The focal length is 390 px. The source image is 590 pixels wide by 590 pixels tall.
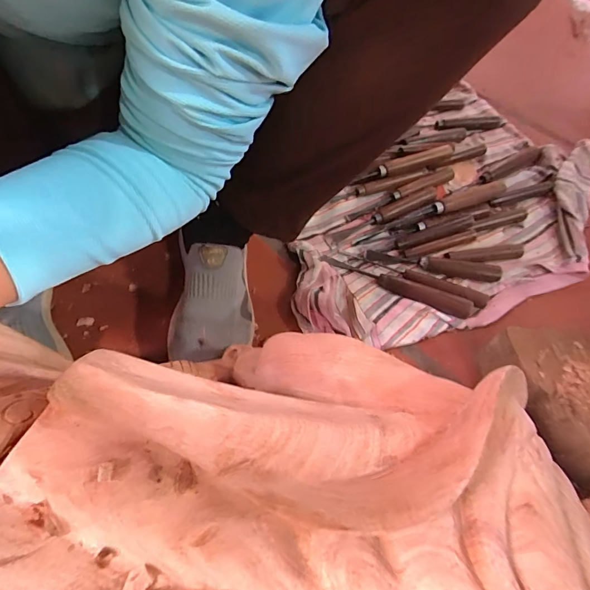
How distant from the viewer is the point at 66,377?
0.17 meters

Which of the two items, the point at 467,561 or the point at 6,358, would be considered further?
the point at 6,358

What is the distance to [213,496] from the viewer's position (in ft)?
0.58

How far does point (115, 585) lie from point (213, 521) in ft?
0.17

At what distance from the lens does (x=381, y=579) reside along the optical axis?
0.17 metres

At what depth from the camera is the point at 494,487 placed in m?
0.20

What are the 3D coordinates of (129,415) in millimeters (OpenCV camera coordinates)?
(-71, 51, 167)

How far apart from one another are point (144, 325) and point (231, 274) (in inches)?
5.00

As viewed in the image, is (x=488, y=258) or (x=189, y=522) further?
(x=488, y=258)

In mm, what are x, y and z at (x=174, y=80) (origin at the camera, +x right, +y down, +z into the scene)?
(-54, -97, 176)

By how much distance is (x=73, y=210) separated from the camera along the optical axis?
18.2 cm

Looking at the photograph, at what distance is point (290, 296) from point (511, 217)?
0.35 m

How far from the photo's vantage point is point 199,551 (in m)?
0.17

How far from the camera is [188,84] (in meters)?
0.18

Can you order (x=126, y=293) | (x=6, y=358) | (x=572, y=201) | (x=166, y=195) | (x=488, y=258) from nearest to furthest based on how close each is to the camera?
(x=166, y=195)
(x=6, y=358)
(x=126, y=293)
(x=488, y=258)
(x=572, y=201)

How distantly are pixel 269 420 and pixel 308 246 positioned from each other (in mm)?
335

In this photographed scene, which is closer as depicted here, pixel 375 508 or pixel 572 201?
pixel 375 508

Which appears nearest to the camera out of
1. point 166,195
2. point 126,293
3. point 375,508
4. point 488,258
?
point 375,508

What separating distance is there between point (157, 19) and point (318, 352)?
206 millimetres

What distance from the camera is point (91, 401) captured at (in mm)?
169

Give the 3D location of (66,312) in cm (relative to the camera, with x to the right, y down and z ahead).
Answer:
(-25.8, 2.0, 44.2)

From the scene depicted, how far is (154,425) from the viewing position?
16.6 centimetres

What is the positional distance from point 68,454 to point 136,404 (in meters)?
0.05
